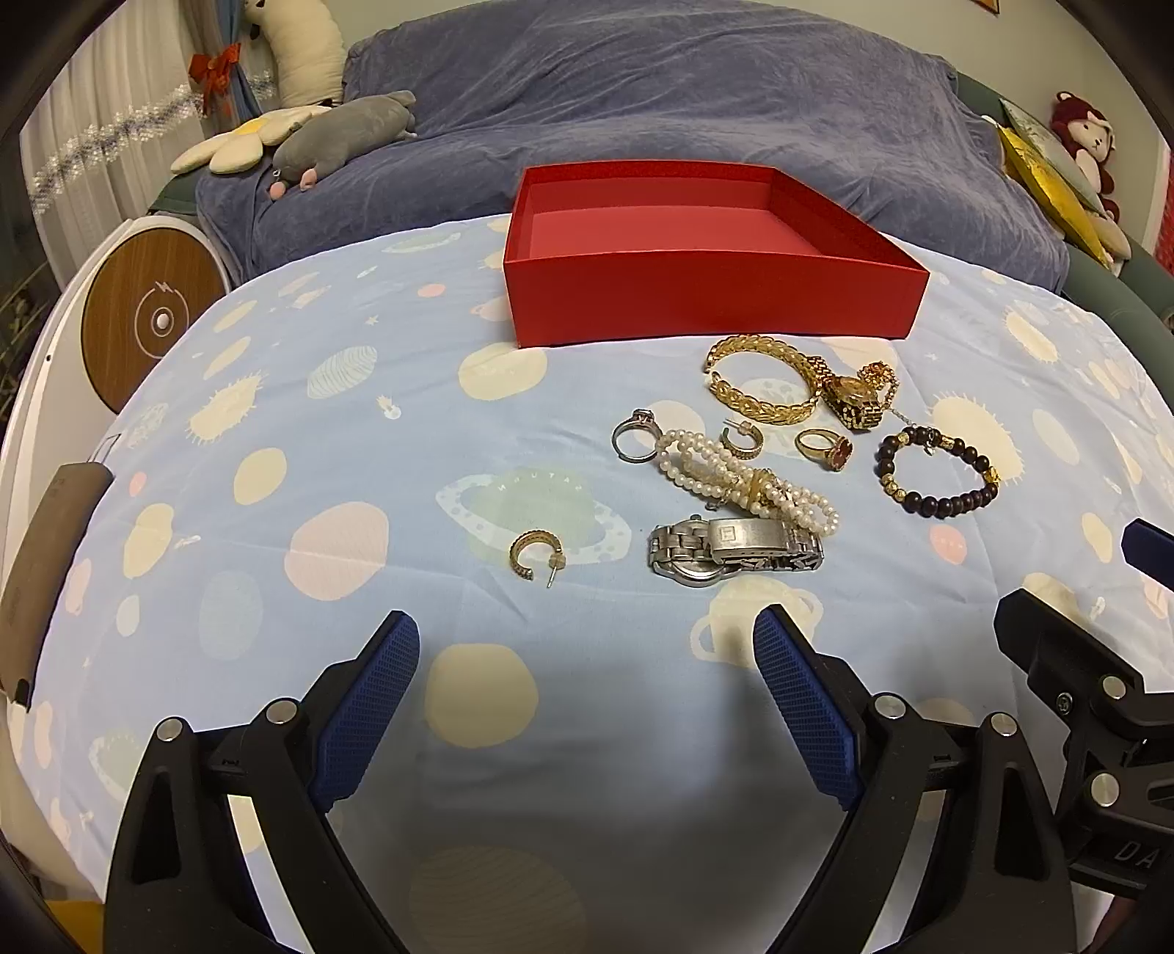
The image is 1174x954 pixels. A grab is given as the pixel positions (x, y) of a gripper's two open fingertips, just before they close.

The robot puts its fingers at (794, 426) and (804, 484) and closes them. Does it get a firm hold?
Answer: No

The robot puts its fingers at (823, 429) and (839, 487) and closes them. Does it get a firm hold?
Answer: Yes

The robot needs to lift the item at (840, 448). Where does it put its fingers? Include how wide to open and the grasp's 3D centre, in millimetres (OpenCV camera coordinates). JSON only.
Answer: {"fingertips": [[825, 431], [837, 484]], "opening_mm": 29, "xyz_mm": [98, -15, 167]}

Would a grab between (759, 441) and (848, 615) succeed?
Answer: Yes

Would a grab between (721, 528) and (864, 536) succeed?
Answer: No

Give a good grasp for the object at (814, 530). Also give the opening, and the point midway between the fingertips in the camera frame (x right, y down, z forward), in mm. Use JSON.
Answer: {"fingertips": [[663, 486], [842, 604]], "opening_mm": 75, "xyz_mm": [53, 16, 144]}

